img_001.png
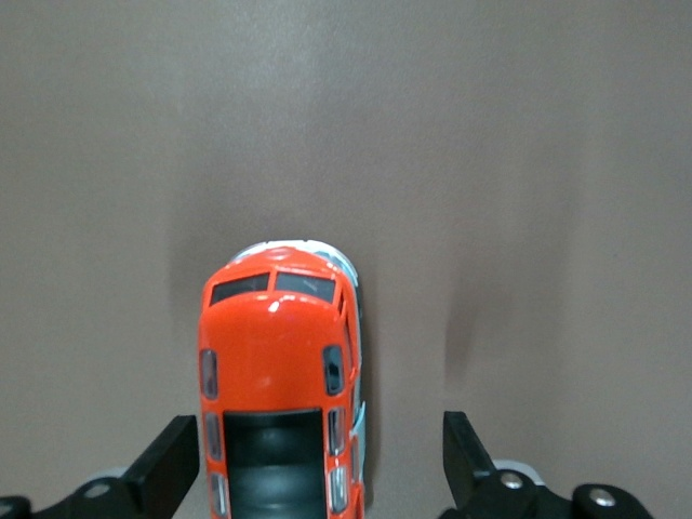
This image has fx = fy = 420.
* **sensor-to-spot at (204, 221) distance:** 162mm
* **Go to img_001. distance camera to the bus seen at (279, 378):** 113mm
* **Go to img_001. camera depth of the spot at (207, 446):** 119mm
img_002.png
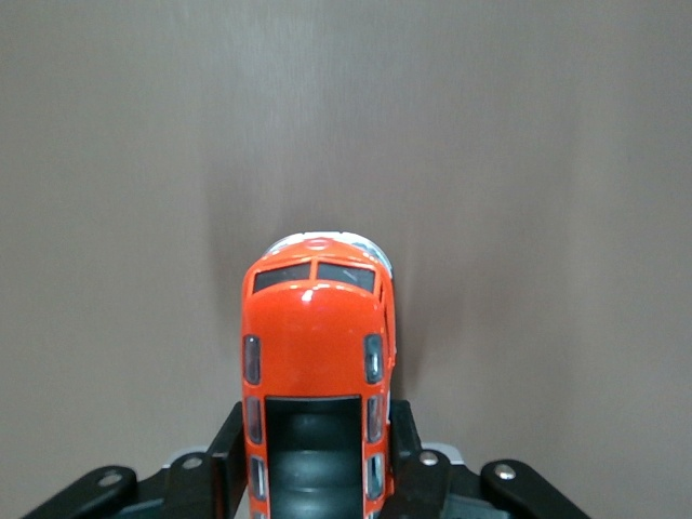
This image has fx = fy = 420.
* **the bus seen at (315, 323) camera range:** 114mm
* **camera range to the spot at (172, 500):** 93mm
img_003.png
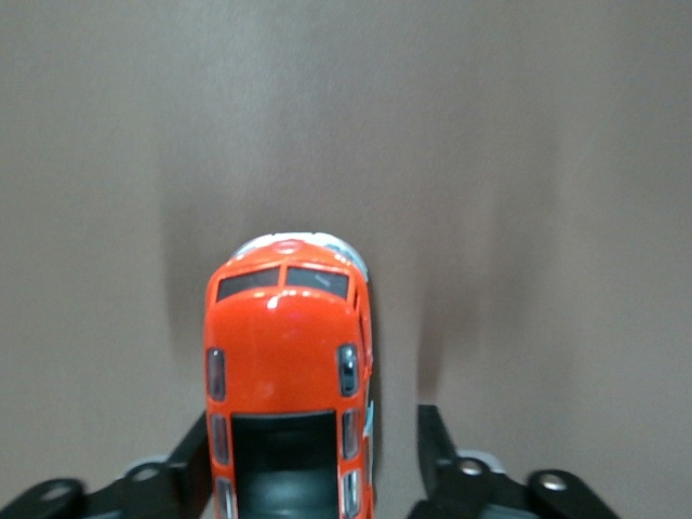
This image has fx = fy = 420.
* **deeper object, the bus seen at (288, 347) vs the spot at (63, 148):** the spot at (63, 148)
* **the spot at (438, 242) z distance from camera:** 155mm
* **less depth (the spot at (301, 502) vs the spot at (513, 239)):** the spot at (301, 502)
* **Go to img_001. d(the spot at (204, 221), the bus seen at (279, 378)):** 78mm
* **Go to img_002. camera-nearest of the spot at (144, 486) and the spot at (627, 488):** the spot at (144, 486)
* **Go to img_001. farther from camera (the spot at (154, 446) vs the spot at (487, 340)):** the spot at (487, 340)
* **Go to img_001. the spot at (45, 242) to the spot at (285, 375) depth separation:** 50mm
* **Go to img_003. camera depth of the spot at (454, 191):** 153mm
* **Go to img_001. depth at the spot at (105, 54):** 155mm
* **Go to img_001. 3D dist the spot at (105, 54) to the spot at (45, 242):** 76mm
